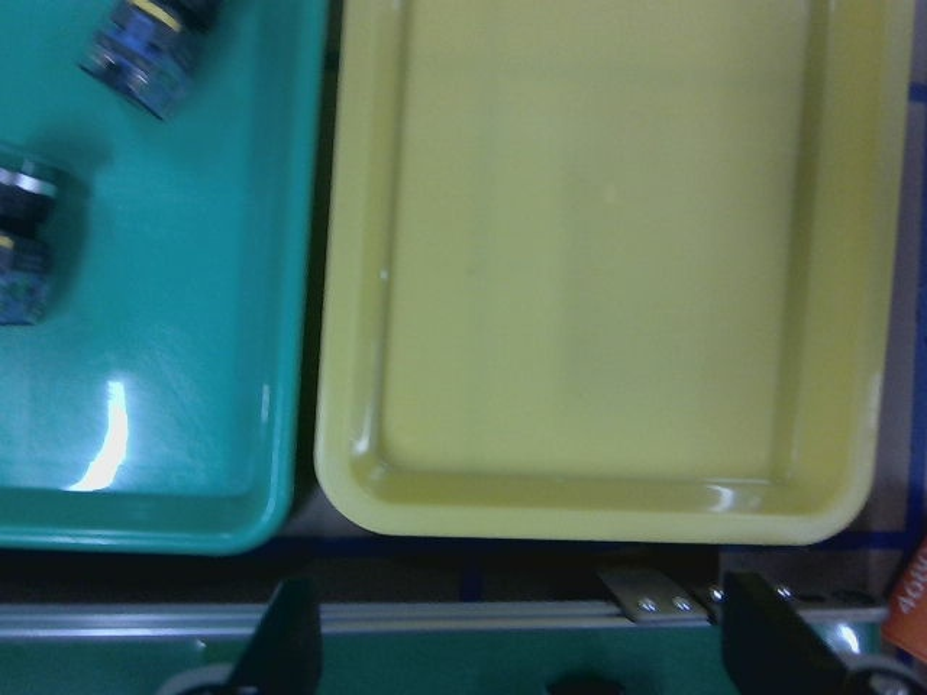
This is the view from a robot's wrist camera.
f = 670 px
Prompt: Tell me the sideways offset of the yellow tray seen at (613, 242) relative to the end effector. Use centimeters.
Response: Right: 6.0 centimeters

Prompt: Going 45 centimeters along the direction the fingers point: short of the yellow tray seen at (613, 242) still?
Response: No

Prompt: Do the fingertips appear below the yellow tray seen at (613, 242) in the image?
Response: Yes

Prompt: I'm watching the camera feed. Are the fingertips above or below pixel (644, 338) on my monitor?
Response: Below

